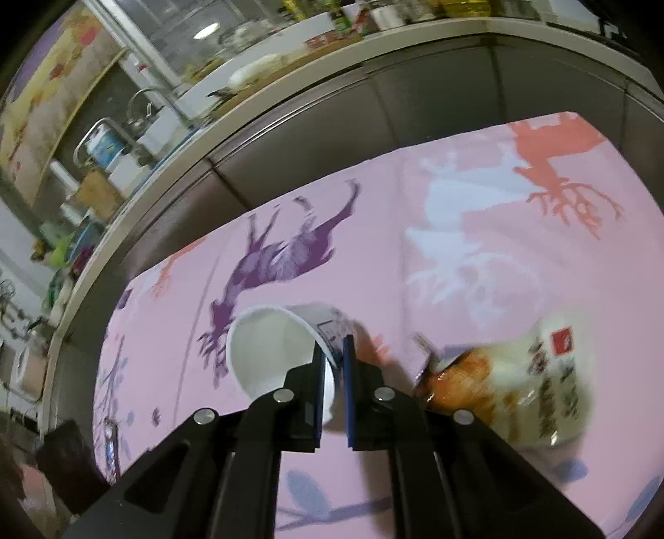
depth at the grey counter at x=415, y=82: 417 millimeters
proximity winner the surface at x=125, y=308 vs the white paper cup at x=270, y=353: the white paper cup at x=270, y=353
nearer the camera, the torn snack pouch at x=519, y=382 or the surface at x=198, y=272: the torn snack pouch at x=519, y=382
